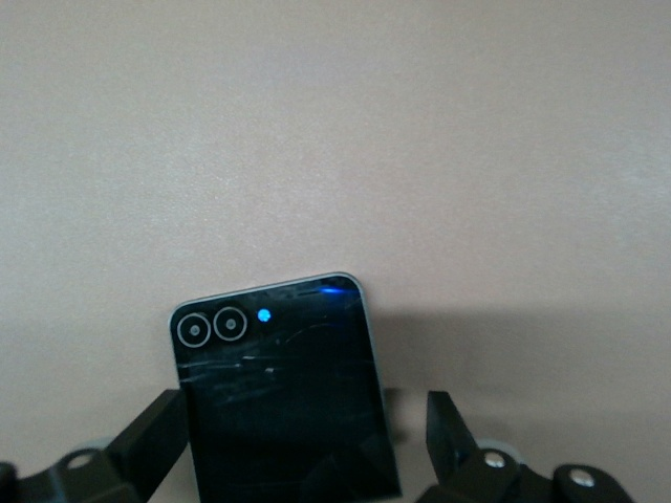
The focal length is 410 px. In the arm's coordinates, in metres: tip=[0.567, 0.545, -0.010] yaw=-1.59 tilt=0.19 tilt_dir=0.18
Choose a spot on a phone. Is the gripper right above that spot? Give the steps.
Phone: pixel (276, 358)
Going straight down, the gripper lands at: (311, 400)
Gap right in the image ≈ -0.011 m
Gap up in the image ≈ 0.020 m
Image right, in the arm's axes = (cos(yaw), sin(yaw)) = (cos(-1.59), sin(-1.59)) = (-0.019, -1.000)
Image up, in the arm's axes = (-sin(yaw), cos(yaw)) = (1.000, -0.019)
Move = gap right × image right + gap up × image up = -0.011 × (-0.019, -1.000) + 0.020 × (1.000, -0.019) = (0.020, 0.011) m
Goal = tip + move = (0.567, 0.545) + (0.020, 0.011) = (0.587, 0.556) m
Distance to move = √(0.020² + 0.011²) = 0.023 m
Lined up (within 0.02 m)? 0.023 ≥ 0.02, so no
